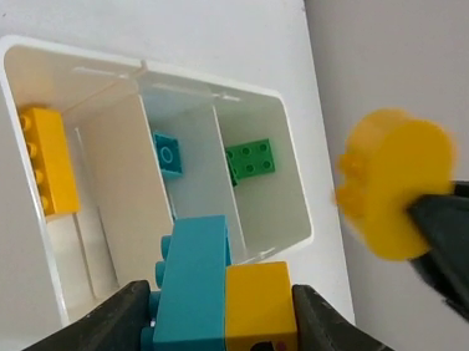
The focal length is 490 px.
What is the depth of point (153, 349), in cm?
12.8
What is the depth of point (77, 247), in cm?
33.1
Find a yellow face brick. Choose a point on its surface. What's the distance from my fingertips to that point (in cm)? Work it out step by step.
Where the fingertips would meet: at (228, 294), depth ~ 14.9 cm
Yellow face brick: at (260, 311), depth ~ 13.1 cm
Forward = object depth - fingertip depth = 13.1 - 14.9 = -1.8 cm
Right of the fingertips ~ 0.9 cm
Down from the fingertips ~ 0.3 cm
Distance = sqrt(forward**2 + right**2 + down**2) = sqrt((-1.8)**2 + 0.9**2 + 0.3**2) = 2.0 cm
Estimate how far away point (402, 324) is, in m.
0.807
